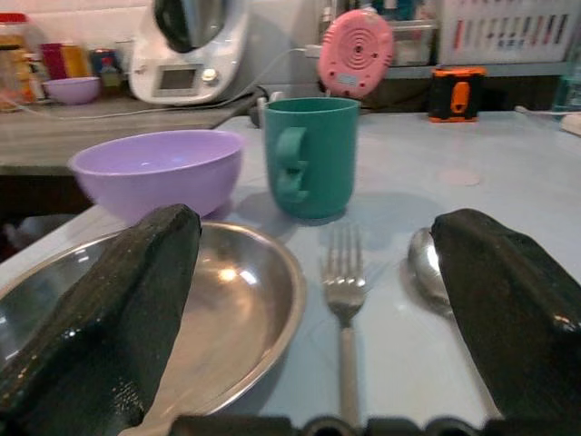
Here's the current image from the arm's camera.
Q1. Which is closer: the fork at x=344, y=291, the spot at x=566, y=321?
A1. the spot at x=566, y=321

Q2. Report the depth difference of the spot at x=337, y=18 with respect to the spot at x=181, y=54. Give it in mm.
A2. -200mm

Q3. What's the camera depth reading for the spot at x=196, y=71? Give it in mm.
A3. 830mm

